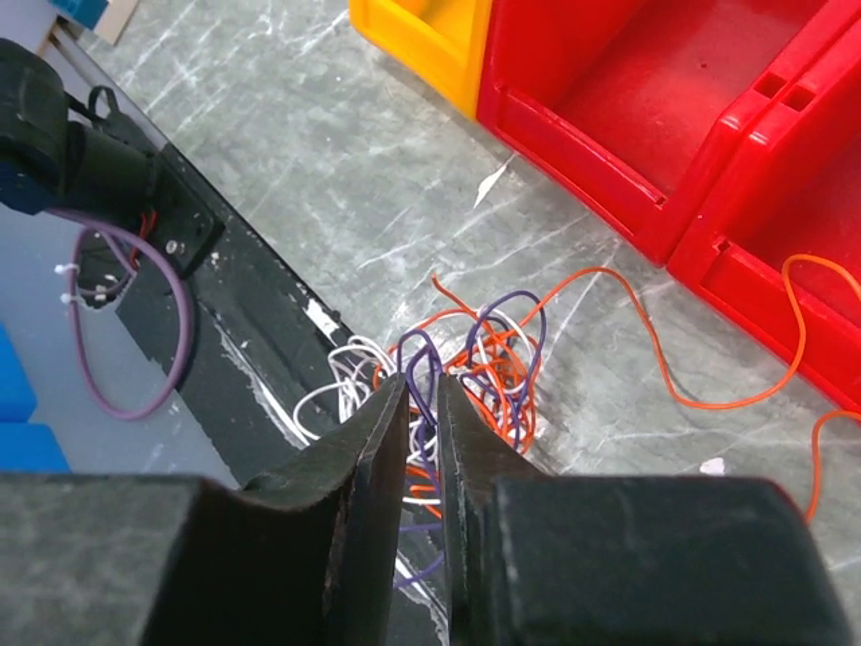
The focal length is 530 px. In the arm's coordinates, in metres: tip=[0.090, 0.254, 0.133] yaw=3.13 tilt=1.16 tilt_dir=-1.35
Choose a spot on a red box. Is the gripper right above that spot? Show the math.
Red box: at (628, 100)
Where the gripper would land: (554, 408)
Offset right in the picture ≈ 0.047 m
Offset up in the picture ≈ 0.151 m
Picture right, in the arm's axes = (cos(yaw), sin(yaw)) = (cos(3.13), sin(3.13)) = (-1.000, 0.012)
Picture up, in the arm's axes = (-sin(yaw), cos(yaw)) = (-0.012, -1.000)
Move = offset right * picture right + offset up * picture up = 0.047 * (-1.000, 0.012) + 0.151 * (-0.012, -1.000) = (-0.049, -0.150) m
New position = tip + move = (0.090, 0.254) + (-0.049, -0.150) = (0.041, 0.104) m
Distance to move = sqrt((-0.049)^2 + (-0.150)^2) = 0.158 m
Lined up (within 0.02 m)? 0.158 >= 0.02, so no
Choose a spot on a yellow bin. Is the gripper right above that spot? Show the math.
Yellow bin: at (437, 37)
Where the gripper would land: (554, 408)
Offset right in the picture ≈ -0.036 m
Offset up in the picture ≈ 0.187 m
Picture right, in the arm's axes = (cos(yaw), sin(yaw)) = (cos(3.13), sin(3.13)) = (-1.000, 0.012)
Picture up, in the arm's axes = (-sin(yaw), cos(yaw)) = (-0.012, -1.000)
Move = offset right * picture right + offset up * picture up = -0.036 * (-1.000, 0.012) + 0.187 * (-0.012, -1.000) = (0.034, -0.187) m
New position = tip + move = (0.090, 0.254) + (0.034, -0.187) = (0.124, 0.067) m
Distance to move = sqrt(0.034^2 + (-0.187)^2) = 0.190 m
Lined up (within 0.02 m)? 0.190 >= 0.02, so no
